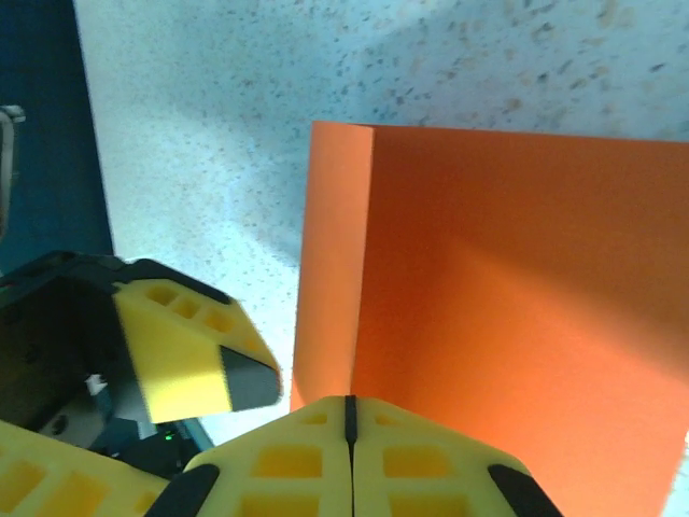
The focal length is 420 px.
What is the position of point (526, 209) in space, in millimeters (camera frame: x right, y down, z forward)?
(41, -12, 94)

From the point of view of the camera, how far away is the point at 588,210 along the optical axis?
0.295 ft

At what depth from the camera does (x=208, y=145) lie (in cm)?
26.8

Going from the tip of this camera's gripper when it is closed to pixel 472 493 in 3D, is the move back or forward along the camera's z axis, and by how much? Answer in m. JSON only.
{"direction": "back", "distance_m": 0.038}

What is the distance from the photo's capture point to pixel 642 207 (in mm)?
85

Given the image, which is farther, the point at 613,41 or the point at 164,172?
the point at 164,172

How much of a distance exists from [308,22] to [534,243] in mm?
128

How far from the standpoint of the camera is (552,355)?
3.93 inches

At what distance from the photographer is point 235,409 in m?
0.149

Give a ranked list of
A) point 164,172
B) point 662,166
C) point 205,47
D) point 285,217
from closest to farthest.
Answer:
point 662,166, point 285,217, point 205,47, point 164,172

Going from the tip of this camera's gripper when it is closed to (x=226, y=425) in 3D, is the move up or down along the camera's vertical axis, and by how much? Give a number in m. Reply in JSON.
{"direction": "down", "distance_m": 0.104}

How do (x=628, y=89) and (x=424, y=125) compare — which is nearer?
(x=628, y=89)

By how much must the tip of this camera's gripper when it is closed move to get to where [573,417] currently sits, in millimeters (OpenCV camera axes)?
(54, 3, 8)

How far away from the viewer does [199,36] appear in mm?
247

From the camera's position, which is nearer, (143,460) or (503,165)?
(503,165)

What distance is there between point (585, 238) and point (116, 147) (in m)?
0.519

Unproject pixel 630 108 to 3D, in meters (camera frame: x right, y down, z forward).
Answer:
(0.060, -0.032, 0.088)

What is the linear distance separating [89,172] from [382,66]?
64.2 cm

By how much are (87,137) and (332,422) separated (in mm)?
701

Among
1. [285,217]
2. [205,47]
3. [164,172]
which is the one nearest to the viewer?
[285,217]

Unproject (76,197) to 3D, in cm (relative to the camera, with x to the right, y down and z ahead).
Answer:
(-40.9, -9.9, 63.4)

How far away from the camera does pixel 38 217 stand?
61.1cm

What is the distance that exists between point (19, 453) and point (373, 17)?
0.503ft

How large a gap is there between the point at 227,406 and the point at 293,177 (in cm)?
10.4

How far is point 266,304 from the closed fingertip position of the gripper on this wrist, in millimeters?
160

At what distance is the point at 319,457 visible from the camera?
6.7 cm

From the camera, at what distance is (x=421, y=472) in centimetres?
7.0
